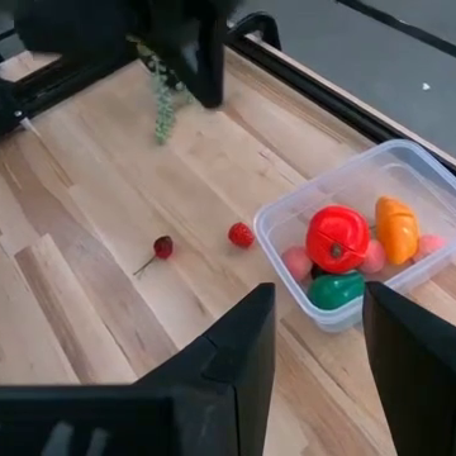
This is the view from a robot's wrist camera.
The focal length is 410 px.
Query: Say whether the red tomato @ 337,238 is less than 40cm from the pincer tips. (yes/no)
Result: Yes.
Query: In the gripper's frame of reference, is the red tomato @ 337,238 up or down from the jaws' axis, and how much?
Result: Down by 7.7cm.
